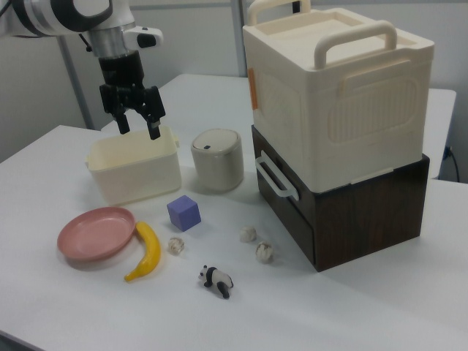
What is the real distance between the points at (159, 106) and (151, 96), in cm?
2.7
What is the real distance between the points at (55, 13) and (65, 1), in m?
0.025
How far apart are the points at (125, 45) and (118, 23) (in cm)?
3.8
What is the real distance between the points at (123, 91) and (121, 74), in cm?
5.1
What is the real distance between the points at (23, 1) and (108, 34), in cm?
13.9
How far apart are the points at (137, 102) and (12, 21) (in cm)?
24.1
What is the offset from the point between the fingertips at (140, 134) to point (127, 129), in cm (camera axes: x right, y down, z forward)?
-3.2, -1.5, 2.6
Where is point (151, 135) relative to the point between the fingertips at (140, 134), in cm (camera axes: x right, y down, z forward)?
3.1, 0.5, -4.0
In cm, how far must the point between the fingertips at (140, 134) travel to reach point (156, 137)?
5.6
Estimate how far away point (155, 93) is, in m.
0.827
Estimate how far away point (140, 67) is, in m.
0.833
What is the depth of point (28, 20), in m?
0.708
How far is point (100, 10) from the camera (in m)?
0.713
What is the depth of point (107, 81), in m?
0.827
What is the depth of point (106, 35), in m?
0.771
